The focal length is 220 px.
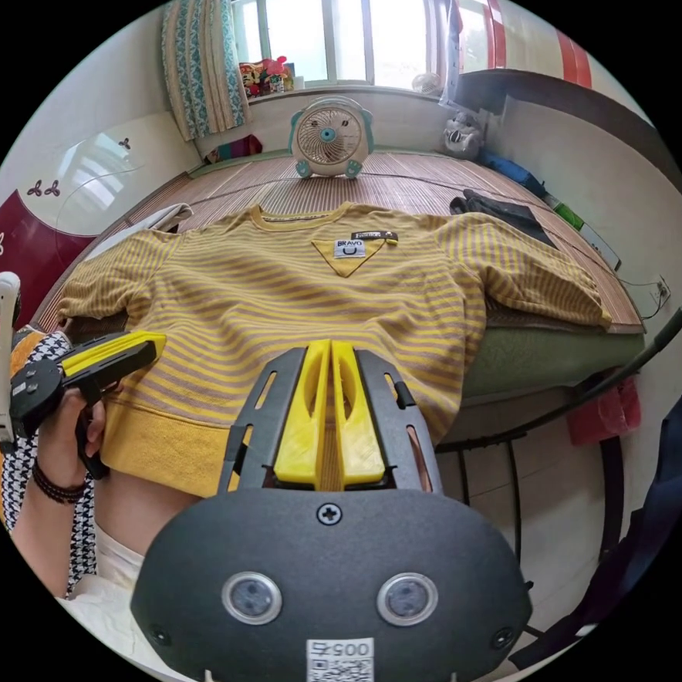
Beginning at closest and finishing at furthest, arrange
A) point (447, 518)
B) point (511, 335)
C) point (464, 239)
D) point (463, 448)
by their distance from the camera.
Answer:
1. point (447, 518)
2. point (511, 335)
3. point (464, 239)
4. point (463, 448)

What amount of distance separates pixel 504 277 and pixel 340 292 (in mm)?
271

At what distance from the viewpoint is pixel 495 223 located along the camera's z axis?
37.8 centimetres

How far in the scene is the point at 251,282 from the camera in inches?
13.73

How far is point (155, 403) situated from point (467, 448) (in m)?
0.89

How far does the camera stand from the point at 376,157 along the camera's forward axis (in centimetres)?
97.4

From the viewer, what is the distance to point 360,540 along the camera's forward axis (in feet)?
0.12

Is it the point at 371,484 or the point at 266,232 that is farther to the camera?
the point at 266,232

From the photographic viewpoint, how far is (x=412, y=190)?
613 mm

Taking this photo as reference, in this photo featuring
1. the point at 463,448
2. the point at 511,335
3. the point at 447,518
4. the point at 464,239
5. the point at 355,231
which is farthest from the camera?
the point at 463,448

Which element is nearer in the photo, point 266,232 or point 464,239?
point 464,239

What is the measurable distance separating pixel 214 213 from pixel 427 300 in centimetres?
73.5

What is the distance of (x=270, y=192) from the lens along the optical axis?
2.103 ft

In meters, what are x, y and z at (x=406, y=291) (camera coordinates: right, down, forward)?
(0.107, -0.081, 0.338)

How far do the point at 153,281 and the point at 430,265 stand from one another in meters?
0.57

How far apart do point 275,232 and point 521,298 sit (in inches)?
20.53

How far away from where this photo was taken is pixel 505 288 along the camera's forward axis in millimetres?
287

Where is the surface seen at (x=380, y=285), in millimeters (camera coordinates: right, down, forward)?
(66, -93, 350)

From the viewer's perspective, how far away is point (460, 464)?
636 millimetres

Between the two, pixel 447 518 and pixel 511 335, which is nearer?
pixel 447 518

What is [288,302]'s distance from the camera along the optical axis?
0.34 meters

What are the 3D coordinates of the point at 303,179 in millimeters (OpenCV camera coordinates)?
(-145, -636, 711)

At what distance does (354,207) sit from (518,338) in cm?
46.7
